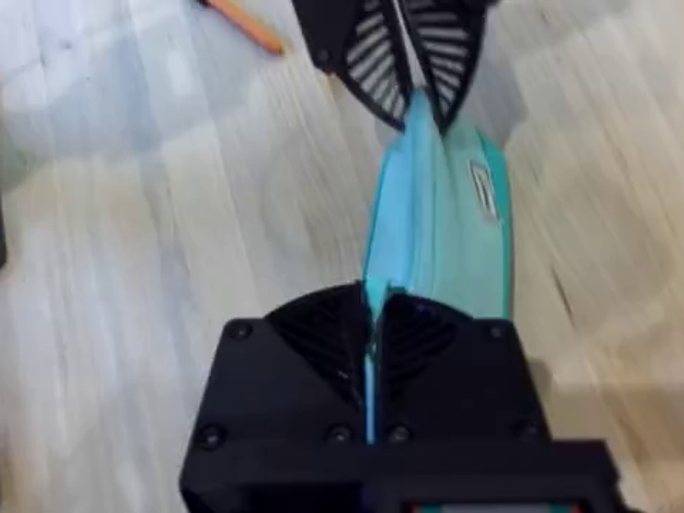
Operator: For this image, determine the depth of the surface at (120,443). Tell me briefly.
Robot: Around 362 mm.
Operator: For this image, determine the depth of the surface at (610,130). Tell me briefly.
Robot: Around 303 mm.
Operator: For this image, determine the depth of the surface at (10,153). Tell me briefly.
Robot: Around 443 mm.
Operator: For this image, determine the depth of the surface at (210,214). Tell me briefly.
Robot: Around 373 mm.
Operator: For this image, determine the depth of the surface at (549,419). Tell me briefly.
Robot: Around 286 mm.
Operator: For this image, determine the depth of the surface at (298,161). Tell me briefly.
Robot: Around 360 mm.
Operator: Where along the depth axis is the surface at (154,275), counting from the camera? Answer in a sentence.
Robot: It's 378 mm away.
